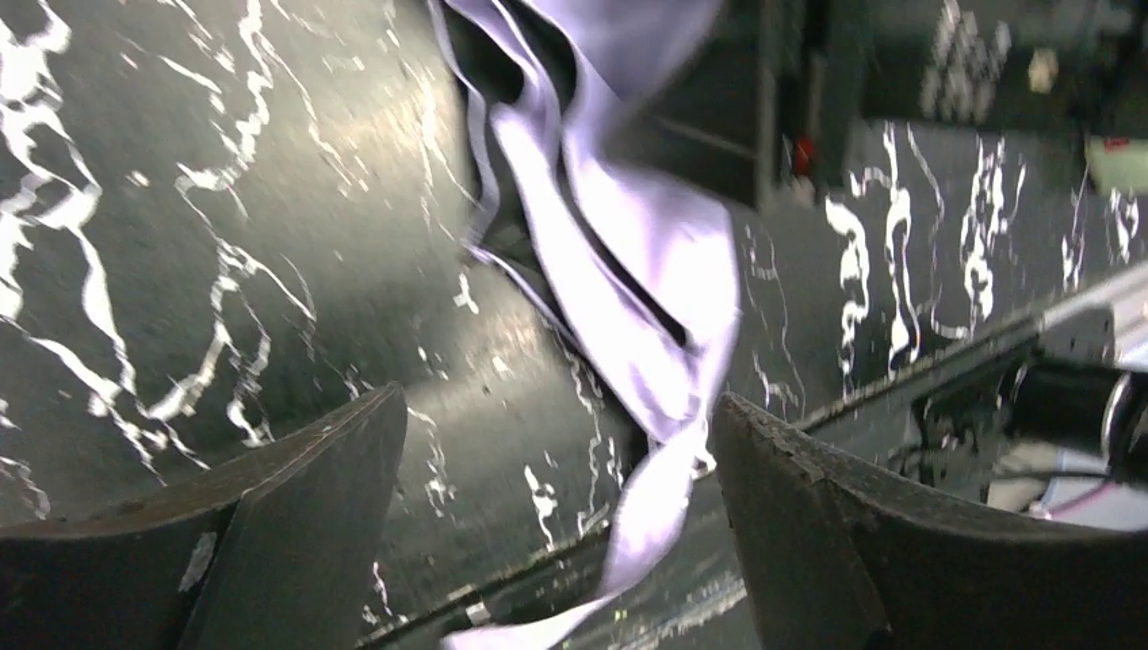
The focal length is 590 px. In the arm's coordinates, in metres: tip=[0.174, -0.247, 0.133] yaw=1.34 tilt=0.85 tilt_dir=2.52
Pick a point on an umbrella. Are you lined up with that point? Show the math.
Umbrella: pixel (651, 271)
Going straight down, the gripper lands at: (453, 344)
Gap right in the image ~ 0.084 m
Gap up in the image ~ 0.031 m
Image right, in the arm's axes = (cos(yaw), sin(yaw)) = (cos(1.34), sin(1.34)) = (0.229, 0.973)
Image up, in the arm's axes = (-sin(yaw), cos(yaw)) = (-0.973, 0.229)
Move = gap right * image right + gap up * image up = 0.084 * (0.229, 0.973) + 0.031 * (-0.973, 0.229) = (-0.011, 0.089) m
New position = tip + move = (0.174, -0.247) + (-0.011, 0.089) = (0.163, -0.158) m
Distance to move = sqrt((-0.011)**2 + 0.089**2) = 0.090 m
Lined up (within 0.02 m)? 0.090 >= 0.02, so no
